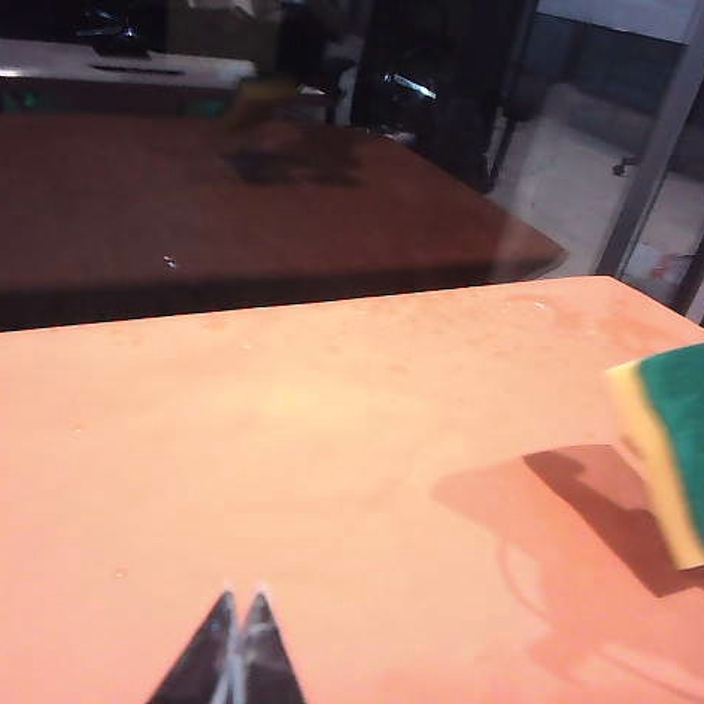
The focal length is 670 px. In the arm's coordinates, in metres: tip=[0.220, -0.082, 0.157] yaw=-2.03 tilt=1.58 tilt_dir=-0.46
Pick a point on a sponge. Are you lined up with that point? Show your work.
Sponge: at (697, 452)
Going straight down, the gripper lands: below the image
Offset right in the image ≈ 0.197 m
Offset up in the image ≈ 0.190 m
Image right, in the arm's axes = (cos(yaw), sin(yaw)) = (cos(-2.03), sin(-2.03)) = (-0.443, -0.896)
Image up, in the arm's axes = (-sin(yaw), cos(yaw)) = (0.896, -0.443)
Move = offset right × image right + offset up × image up = 0.197 × (-0.443, -0.896) + 0.190 × (0.896, -0.443) = (0.083, -0.261) m
Target = tip + move = (0.220, -0.082) + (0.083, -0.261) = (0.303, -0.343) m
Length of the move = √(0.083² + (-0.261)²) = 0.274 m
Lined up (within 0.02 m)? 0.274 ≥ 0.02, so no
